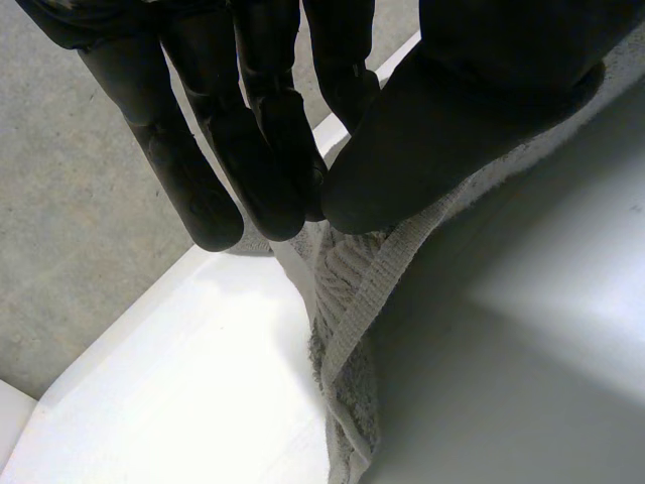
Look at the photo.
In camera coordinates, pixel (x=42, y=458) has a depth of 406mm.
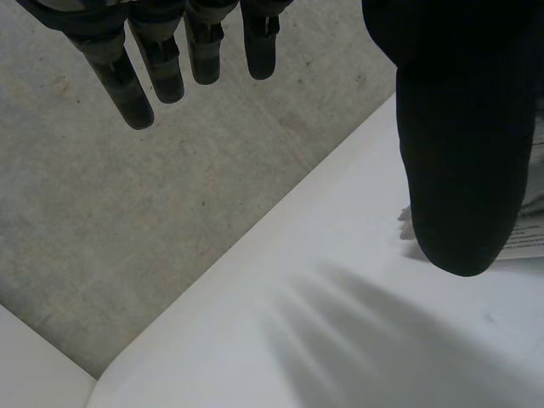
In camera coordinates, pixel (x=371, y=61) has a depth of 713mm.
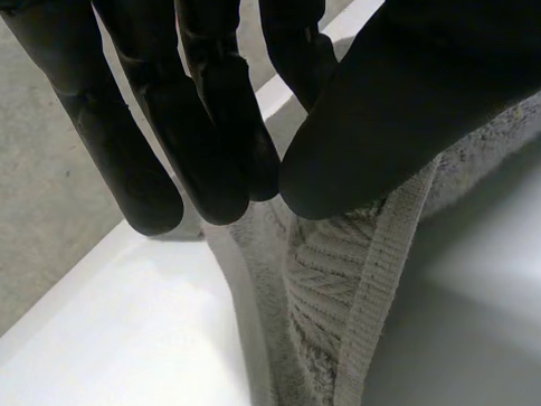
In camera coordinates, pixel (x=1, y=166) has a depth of 590mm.
